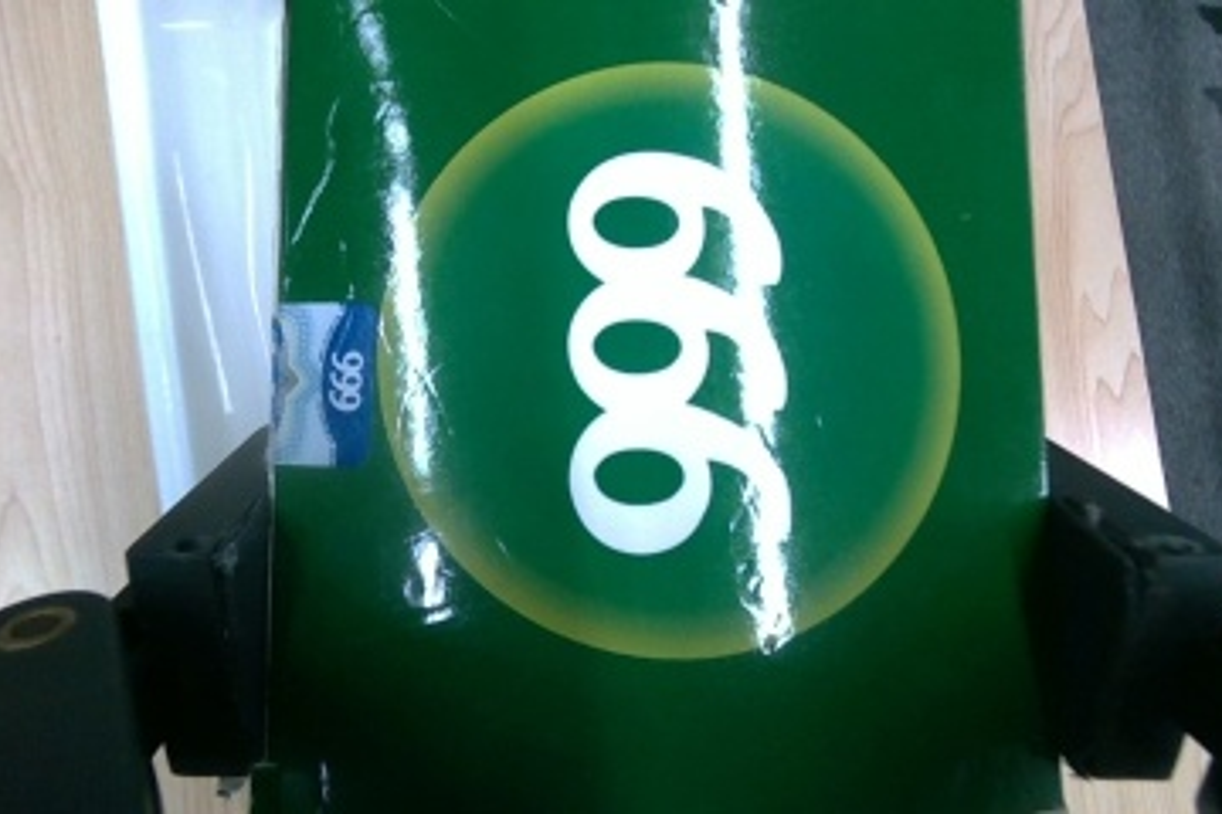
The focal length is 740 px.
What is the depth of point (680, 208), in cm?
7.4
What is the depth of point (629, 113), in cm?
7.4
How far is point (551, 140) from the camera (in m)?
0.074
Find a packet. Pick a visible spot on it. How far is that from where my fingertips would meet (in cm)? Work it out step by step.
Where the fingertips would meet: pixel (633, 449), depth ≈ 11.2 cm
Packet: pixel (660, 398), depth ≈ 7.3 cm
Ahead = object depth − fingertip depth = 7.3 − 11.2 = -3.9 cm
Right of the fingertips ≈ 0.0 cm
Down from the fingertips ≈ -0.7 cm
Total distance = √(ahead² + right² + down²) = √((-3.9)² + 0.0² + (-0.7)²) = 4.0 cm
